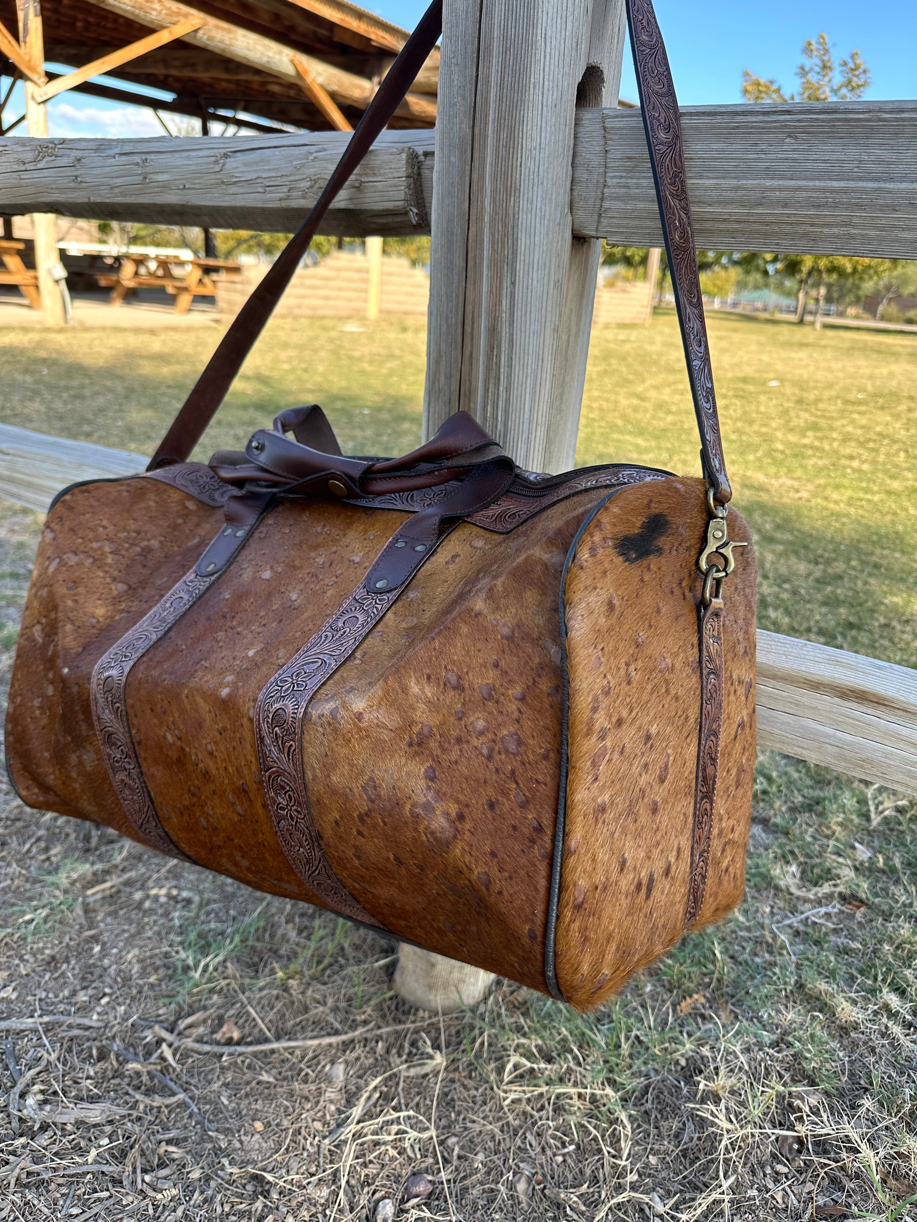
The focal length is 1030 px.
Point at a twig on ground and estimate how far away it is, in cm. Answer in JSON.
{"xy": [302, 1044], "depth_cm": 80.8}
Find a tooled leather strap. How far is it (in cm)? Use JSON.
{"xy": [328, 660], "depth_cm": 60.2}
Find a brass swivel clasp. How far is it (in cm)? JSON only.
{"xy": [717, 551], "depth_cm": 55.2}
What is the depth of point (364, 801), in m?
0.566
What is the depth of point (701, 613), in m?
0.557
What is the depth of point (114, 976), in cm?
87.8
